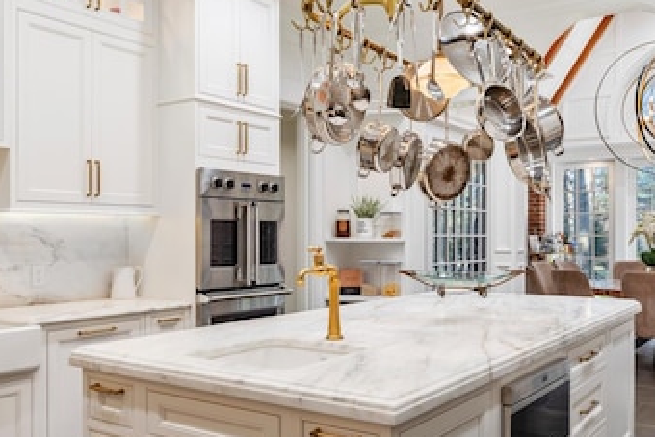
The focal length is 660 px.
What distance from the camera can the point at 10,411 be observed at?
3010 mm

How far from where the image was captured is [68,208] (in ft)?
11.7

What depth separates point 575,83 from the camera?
835 centimetres

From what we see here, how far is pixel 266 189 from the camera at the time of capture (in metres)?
4.15

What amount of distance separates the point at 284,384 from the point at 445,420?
42 cm

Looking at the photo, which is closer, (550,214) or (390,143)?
(390,143)

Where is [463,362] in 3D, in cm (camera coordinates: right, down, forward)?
(37, 40, 178)

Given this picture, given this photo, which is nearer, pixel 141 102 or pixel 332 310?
pixel 332 310

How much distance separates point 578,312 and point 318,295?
8.84ft

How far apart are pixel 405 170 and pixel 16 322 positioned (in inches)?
74.6

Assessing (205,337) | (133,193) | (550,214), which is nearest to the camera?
(205,337)

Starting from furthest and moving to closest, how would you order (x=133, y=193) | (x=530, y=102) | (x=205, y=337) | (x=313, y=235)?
(x=313, y=235)
(x=133, y=193)
(x=530, y=102)
(x=205, y=337)

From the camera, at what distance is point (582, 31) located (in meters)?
8.02

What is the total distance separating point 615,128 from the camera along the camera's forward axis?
7993 mm

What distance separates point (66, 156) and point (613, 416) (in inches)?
118

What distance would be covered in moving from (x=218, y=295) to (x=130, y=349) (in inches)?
69.8

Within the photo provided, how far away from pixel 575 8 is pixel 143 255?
3.34 meters

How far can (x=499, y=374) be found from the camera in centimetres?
180

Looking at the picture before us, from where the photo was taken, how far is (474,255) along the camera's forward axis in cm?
672

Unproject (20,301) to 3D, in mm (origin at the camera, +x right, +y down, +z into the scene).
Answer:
(-1621, 445, 3650)

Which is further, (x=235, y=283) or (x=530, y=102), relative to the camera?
(x=235, y=283)

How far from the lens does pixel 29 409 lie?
308 cm

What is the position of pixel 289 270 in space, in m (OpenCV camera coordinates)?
(-0.30, 0.43, 5.49)
